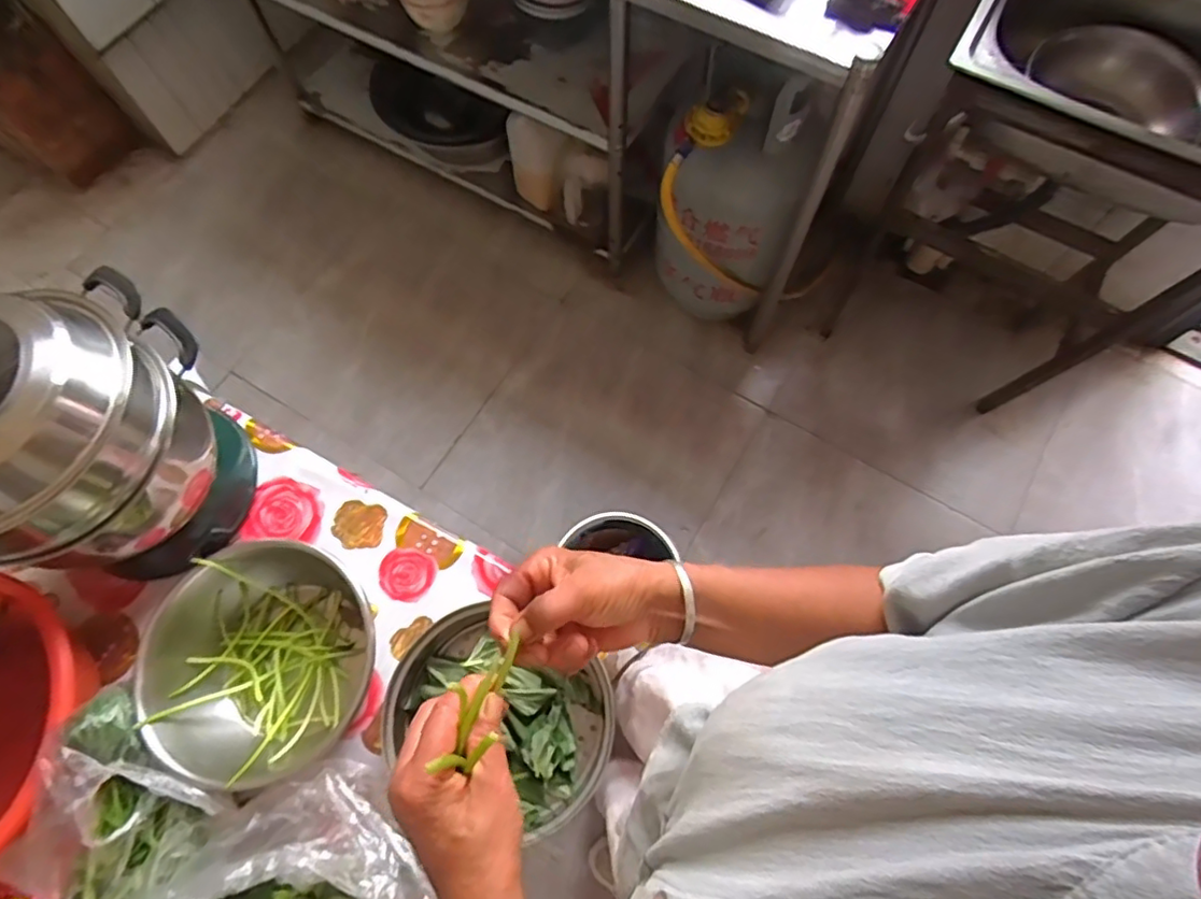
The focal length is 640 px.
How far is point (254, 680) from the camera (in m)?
0.760
